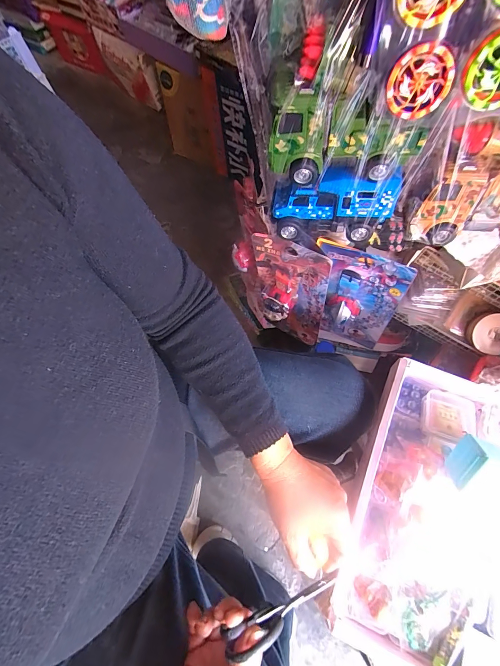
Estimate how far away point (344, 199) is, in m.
0.344
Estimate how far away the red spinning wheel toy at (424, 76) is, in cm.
22.4
